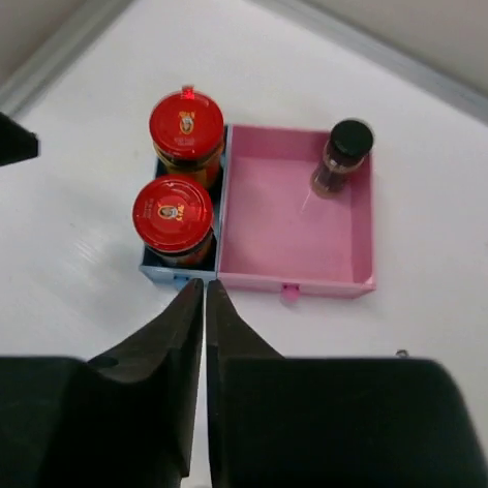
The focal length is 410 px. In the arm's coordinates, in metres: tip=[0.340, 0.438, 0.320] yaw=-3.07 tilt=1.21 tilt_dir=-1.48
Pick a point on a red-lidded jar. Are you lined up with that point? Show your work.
Red-lidded jar: at (186, 123)
Spot straight below the gripper: (227, 347)
Offset right in the picture ≈ -0.031 m
Offset up in the picture ≈ 0.178 m
Picture right, in the arm's axes = (cos(yaw), sin(yaw)) = (cos(-3.07), sin(-3.07)) = (-0.997, -0.072)
Picture up, in the arm's axes = (-sin(yaw), cos(yaw)) = (0.072, -0.997)
Move = offset right × picture right + offset up × picture up = -0.031 × (-0.997, -0.072) + 0.178 × (0.072, -0.997) = (0.044, -0.175) m
Goal = tip + move = (0.340, 0.438) + (0.044, -0.175) = (0.384, 0.263) m
Distance to move = √(0.044² + (-0.175)²) = 0.180 m
Lined up (within 0.02 m)? 0.180 ≥ 0.02, so no
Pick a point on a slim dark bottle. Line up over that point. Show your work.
Slim dark bottle: at (349, 144)
Spot straight below the gripper: (227, 347)
Offset right in the picture ≈ 0.118 m
Offset up in the picture ≈ 0.175 m
Picture right, in the arm's axes = (cos(yaw), sin(yaw)) = (cos(-3.07), sin(-3.07)) = (-0.997, -0.072)
Picture up, in the arm's axes = (-sin(yaw), cos(yaw)) = (0.072, -0.997)
Move = offset right × picture right + offset up × picture up = 0.118 × (-0.997, -0.072) + 0.175 × (0.072, -0.997) = (-0.105, -0.183) m
Goal = tip + move = (0.340, 0.438) + (-0.105, -0.183) = (0.235, 0.255) m
Distance to move = √((-0.105)² + (-0.183)²) = 0.211 m
Lined up to begin with (within 0.02 m)? 0.211 ≥ 0.02, so no
